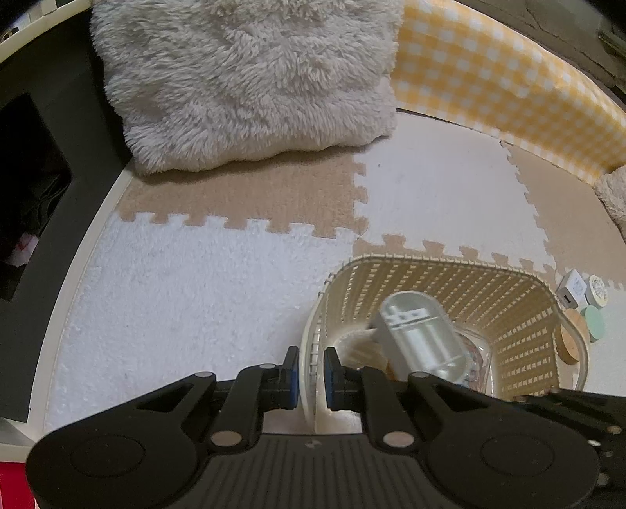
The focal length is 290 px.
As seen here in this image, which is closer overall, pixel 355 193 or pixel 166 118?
pixel 166 118

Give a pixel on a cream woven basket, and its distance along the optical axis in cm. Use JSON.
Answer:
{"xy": [524, 313], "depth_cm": 20.0}

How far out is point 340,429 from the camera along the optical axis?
0.21 m

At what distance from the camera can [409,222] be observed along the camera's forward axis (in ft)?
1.02

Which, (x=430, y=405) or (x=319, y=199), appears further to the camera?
(x=319, y=199)

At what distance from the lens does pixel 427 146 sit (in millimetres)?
385

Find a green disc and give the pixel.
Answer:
[595, 323]

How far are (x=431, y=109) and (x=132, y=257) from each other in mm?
508

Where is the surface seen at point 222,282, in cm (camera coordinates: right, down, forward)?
(-8.4, -0.2, 26.5)

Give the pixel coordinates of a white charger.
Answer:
(571, 290)

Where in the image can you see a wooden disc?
(571,341)

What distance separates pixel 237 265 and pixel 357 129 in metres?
0.22

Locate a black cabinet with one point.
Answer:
(47, 157)

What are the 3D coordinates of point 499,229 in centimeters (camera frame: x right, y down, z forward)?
(24.7, -7.3, 32.1)

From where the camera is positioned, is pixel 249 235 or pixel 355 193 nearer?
pixel 249 235

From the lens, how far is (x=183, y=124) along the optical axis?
0.25 m

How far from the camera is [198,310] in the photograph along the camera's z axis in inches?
9.89

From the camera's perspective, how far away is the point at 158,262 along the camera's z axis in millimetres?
270

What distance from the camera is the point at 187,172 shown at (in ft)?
1.08

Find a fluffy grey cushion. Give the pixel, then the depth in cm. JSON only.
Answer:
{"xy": [250, 78], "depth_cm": 22.6}

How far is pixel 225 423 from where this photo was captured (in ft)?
0.21

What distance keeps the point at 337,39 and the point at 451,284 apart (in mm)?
262

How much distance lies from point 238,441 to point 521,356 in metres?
0.25
